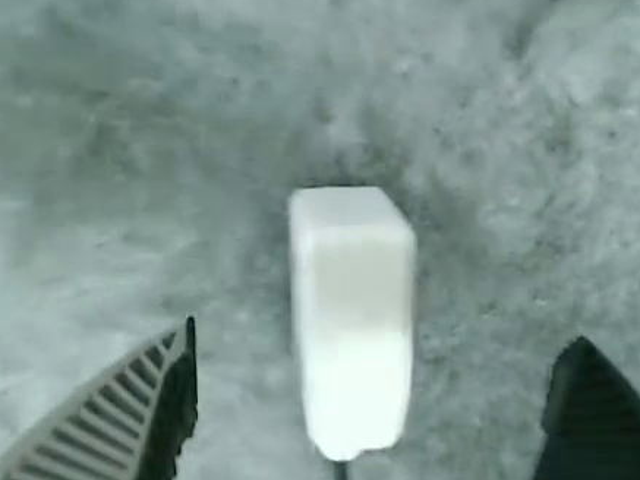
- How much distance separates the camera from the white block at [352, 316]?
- The white block at [352, 316] sits about 5 inches away.
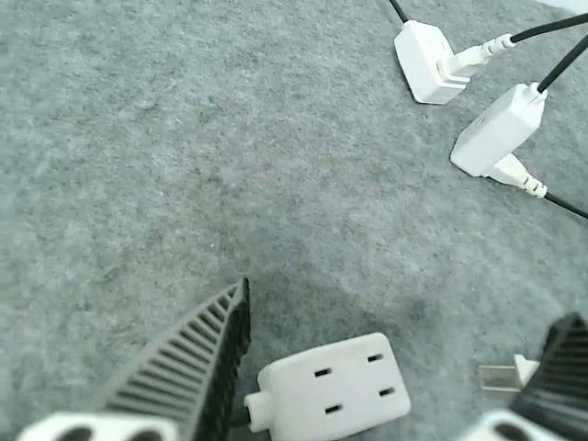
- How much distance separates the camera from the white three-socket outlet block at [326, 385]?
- The white three-socket outlet block at [326, 385] sits about 6 inches away.
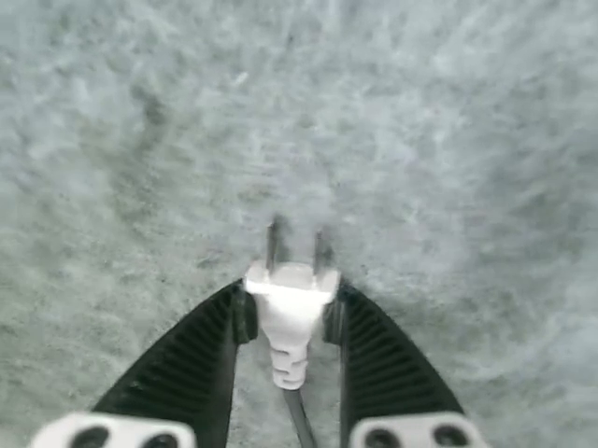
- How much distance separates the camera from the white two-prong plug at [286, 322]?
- The white two-prong plug at [286, 322] sits about 5 inches away.
